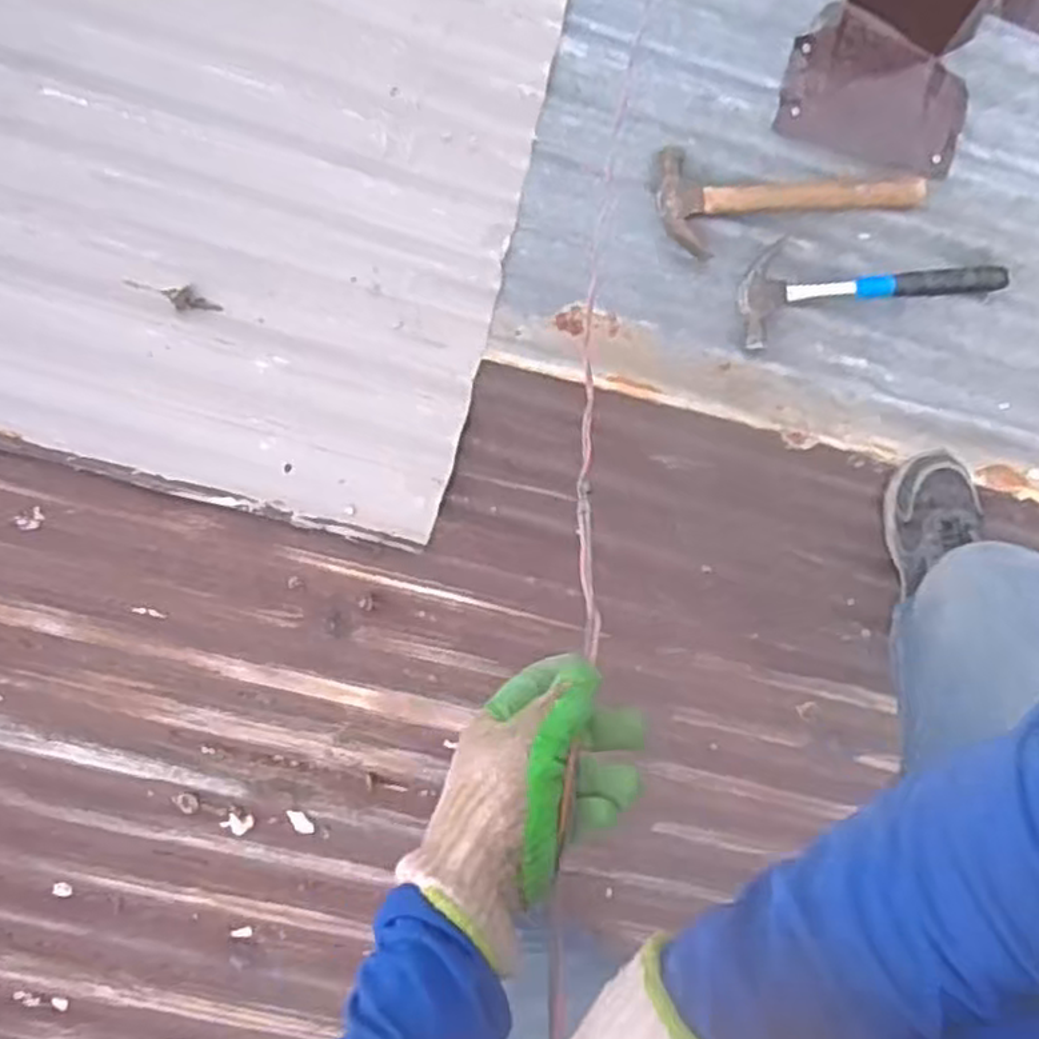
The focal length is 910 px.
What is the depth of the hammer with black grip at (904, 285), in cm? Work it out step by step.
Opposite edges: (741, 335), (1008, 269)
True size parallel to the image plane: about 33.7 cm
Size in the image = sqrt((1008 - 741)^2 + (335 - 269)^2) = 275 px
Depth = focal length * true size / size in the image = 910 * 33.7 / 275 = 111.5 cm
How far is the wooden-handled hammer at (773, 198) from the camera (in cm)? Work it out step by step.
Opposite edges: (653, 167), (924, 201)
True size parallel to the image plane: about 33.5 cm
Size in the image = sqrt((924 - 653)^2 + (201 - 167)^2) = 273 px
Depth = focal length * true size / size in the image = 910 * 33.5 / 273 = 111.7 cm
